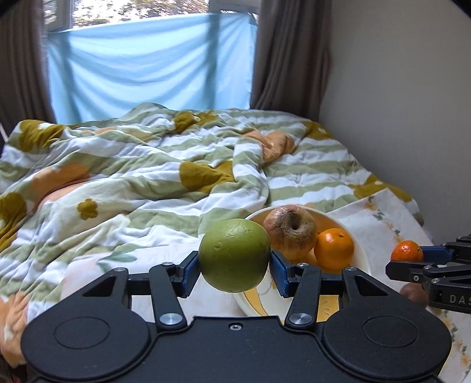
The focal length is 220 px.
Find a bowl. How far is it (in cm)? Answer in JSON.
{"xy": [262, 301], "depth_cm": 24.1}
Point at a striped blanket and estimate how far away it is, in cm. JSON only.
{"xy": [112, 189], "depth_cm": 56.5}
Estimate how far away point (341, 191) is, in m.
0.631
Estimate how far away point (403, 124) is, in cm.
70.0
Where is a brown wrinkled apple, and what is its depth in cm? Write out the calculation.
Location: (290, 226)
Edge pixels: (281, 206), (301, 257)
Size in pixels = √((301 − 281)² + (257 − 206)²) = 55 px
True size ≈ 6.7 cm
Distance from the camera = focal length × true size ÷ size in pixels = 220 × 6.7 ÷ 55 = 26.8 cm
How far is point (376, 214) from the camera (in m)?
0.381
